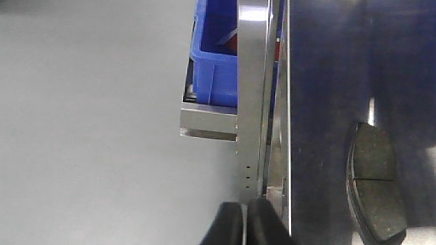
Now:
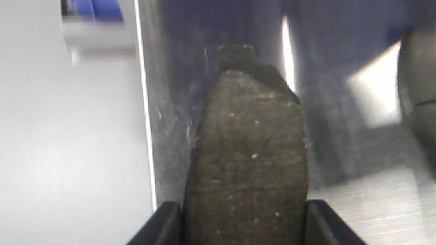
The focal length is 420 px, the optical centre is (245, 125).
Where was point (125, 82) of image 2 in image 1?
[212, 171]
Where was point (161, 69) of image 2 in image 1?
[302, 122]
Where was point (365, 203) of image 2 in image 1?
out of view
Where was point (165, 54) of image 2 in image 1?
[306, 112]
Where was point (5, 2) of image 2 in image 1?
[127, 91]
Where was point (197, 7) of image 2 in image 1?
[333, 83]
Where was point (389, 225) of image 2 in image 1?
out of view
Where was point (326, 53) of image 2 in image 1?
out of view
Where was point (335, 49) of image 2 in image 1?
out of view
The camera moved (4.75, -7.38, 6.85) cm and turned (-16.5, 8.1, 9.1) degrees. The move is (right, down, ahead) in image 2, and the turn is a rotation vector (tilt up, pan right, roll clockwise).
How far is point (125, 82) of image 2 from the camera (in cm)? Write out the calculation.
Same point in image 1: (212, 171)
Lens distortion: small
With the camera's turn undone = (212, 171) rotated by (16.5, -8.1, -9.1) degrees = (149, 59)
Shift in x = 149 - 125 = 24 px
Pixels from centre = 149 - 245 = -96 px
Depth = (focal length * move right - pixels from centre * move ahead) / shift = (420 * 4.75 - (-96) * 6.85) / 24 = (1995 - (-657.6)) / 24 = 2652.6 / 24 = 110.5 cm
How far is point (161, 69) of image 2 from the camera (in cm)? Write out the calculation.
Same point in image 1: (302, 122)
Lens distortion: small
With the camera's turn undone = (302, 122) rotated by (16.5, -8.1, -9.1) degrees = (232, -6)
Shift in y = -6 - 69 = -75 px
Pixels from centre = -6 - 125 = -131 px
Depth = (focal length * move down - pixels from centre * move ahead) / shift = (420 * (-7.38) - (-131) * 6.85) / (-75) = (-3099.6 - (-897.35)) / (-75) = -2202.25 / (-75) = 29.4 cm
